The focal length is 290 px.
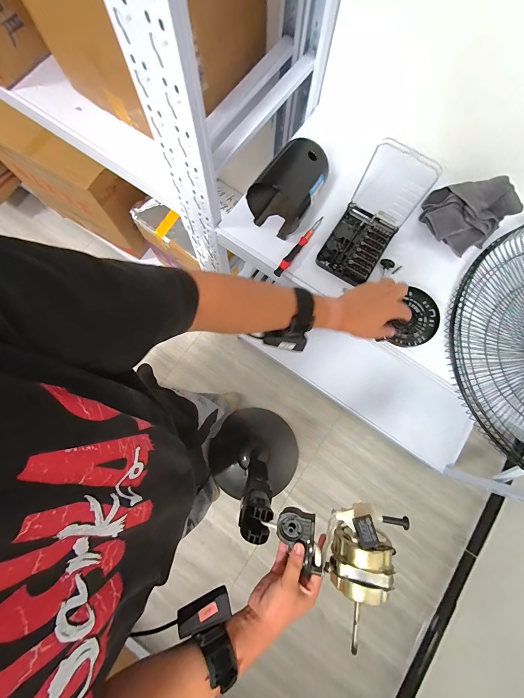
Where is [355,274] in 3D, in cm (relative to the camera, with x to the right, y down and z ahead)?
(18.3, -14.6, 57.0)

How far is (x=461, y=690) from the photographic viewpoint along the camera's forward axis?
100.8 centimetres

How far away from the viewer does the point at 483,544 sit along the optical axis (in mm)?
1229

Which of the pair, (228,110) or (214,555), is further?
(214,555)

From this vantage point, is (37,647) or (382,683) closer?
(37,647)

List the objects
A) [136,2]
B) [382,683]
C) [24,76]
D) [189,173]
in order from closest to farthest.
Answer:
1. [136,2]
2. [189,173]
3. [24,76]
4. [382,683]

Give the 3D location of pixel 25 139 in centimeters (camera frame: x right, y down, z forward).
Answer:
(-86.3, -76.6, 106.2)

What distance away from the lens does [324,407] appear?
1.47m

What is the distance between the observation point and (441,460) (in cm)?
122.5

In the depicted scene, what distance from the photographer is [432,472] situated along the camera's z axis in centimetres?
124.6

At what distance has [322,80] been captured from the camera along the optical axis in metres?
0.62

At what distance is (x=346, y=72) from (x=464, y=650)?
1846 mm

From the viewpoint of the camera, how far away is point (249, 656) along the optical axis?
377mm

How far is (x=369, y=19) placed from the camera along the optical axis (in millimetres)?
519

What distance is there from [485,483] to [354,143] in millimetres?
1187

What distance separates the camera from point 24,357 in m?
0.18

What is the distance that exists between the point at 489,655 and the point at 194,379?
5.010 ft

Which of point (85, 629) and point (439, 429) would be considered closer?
point (85, 629)

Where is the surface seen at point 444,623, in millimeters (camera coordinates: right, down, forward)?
(737, 1106, 1174)

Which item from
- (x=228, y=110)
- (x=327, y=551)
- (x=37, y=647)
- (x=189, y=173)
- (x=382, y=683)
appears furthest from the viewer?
(x=382, y=683)

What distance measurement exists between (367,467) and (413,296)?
1045 mm

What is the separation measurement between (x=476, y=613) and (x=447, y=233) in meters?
1.47

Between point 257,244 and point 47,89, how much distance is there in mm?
621
